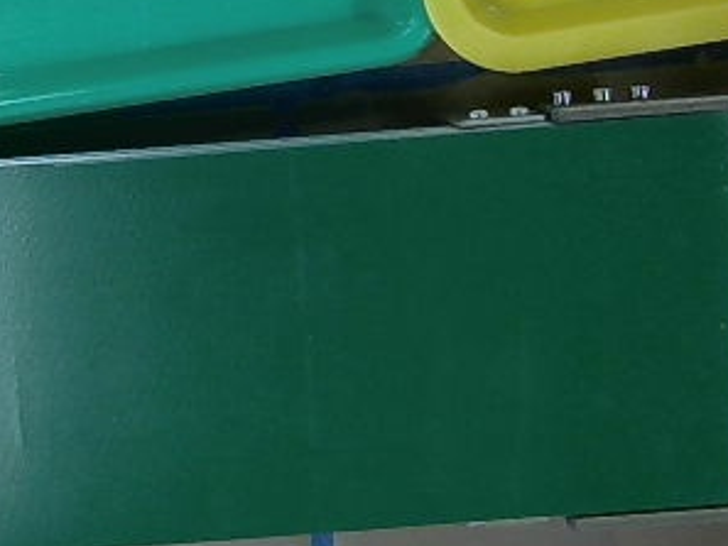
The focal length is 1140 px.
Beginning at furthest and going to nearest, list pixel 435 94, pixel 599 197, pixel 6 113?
pixel 435 94, pixel 6 113, pixel 599 197

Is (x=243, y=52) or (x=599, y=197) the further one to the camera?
(x=243, y=52)

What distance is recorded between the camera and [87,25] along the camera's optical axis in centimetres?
46.0

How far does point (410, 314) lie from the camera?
1.379 feet

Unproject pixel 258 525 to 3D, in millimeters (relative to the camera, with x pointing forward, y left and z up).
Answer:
(433, 40, -94)

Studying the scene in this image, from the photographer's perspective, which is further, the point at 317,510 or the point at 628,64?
the point at 628,64

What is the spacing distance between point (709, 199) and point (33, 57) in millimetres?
272

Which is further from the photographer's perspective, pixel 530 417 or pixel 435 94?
pixel 435 94

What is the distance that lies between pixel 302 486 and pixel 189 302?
3.20 inches

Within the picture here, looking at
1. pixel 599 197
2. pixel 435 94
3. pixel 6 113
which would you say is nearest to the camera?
pixel 599 197

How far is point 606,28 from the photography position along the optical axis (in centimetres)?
44.5

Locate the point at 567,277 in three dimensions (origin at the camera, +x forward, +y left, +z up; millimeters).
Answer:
(421, -74, -2)

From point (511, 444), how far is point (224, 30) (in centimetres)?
20.0

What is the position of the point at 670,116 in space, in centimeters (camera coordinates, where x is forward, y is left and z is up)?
(41.0, -10.9, 5.6)

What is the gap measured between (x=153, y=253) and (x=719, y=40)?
25.0 cm

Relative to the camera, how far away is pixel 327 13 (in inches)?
18.29

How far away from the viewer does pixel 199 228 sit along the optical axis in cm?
40.9

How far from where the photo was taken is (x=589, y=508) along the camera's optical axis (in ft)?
1.436

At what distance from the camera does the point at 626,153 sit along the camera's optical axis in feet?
1.353

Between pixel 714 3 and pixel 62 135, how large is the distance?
0.876ft

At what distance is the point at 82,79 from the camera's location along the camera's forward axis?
1.483 feet

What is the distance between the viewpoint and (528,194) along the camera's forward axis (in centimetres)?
41.4

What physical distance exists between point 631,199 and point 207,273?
15.5 cm
